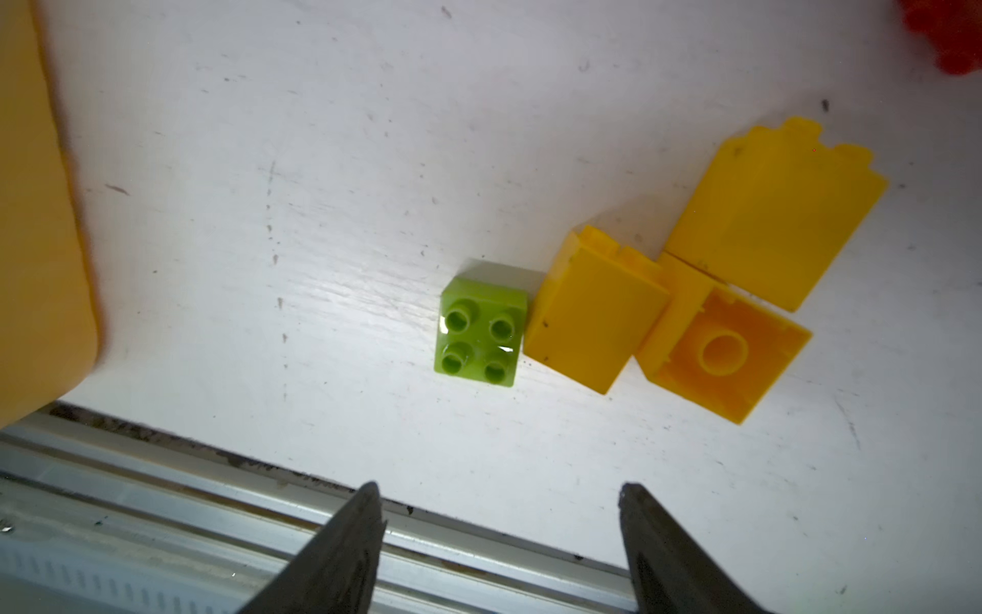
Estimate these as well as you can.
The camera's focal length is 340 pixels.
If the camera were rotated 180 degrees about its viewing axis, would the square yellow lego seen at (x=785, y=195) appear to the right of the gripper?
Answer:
no
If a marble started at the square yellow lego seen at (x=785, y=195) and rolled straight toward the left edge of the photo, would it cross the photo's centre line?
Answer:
yes
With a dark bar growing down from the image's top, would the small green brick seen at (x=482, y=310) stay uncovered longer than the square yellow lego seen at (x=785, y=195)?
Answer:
yes
